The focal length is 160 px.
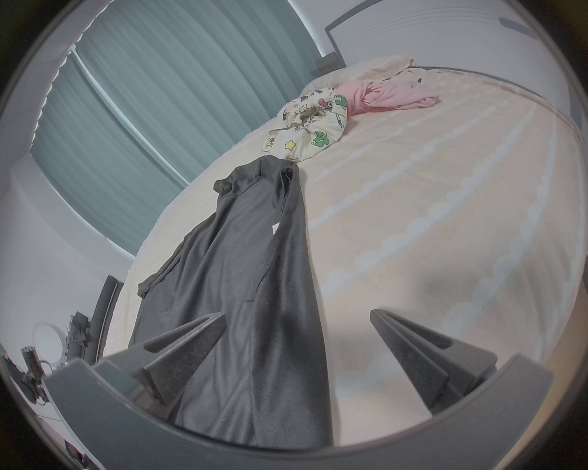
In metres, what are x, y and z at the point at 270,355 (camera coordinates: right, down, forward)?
(-0.018, 0.095, 0.107)

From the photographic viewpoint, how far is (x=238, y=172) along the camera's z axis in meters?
0.382

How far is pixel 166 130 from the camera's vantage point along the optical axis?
41.08 inches

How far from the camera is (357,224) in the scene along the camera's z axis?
0.509ft

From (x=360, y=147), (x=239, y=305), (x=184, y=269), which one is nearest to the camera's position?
(x=239, y=305)

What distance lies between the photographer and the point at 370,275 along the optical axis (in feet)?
0.394

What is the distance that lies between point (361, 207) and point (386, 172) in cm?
6.4

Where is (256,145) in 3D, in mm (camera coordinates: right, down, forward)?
(-156, -384, 613)

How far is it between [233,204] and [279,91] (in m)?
1.475

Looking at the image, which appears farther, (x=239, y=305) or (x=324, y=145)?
(x=324, y=145)

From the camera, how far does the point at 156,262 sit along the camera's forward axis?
0.442 m

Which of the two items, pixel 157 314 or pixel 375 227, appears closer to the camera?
pixel 375 227

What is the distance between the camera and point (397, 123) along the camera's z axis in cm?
22.9

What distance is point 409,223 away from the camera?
0.126 meters

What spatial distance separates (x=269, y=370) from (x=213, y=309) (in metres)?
0.115

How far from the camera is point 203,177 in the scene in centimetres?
85.7

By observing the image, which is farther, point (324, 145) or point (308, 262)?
point (324, 145)

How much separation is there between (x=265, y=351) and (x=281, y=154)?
0.989 ft

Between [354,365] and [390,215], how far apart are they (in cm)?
13.4

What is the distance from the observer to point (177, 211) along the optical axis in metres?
0.706

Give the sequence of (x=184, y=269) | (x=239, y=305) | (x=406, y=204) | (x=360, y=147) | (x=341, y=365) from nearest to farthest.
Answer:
(x=341, y=365) < (x=406, y=204) < (x=239, y=305) < (x=360, y=147) < (x=184, y=269)

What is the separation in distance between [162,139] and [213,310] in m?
1.756

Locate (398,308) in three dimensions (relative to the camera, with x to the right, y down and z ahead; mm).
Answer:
(75, 52, 94)
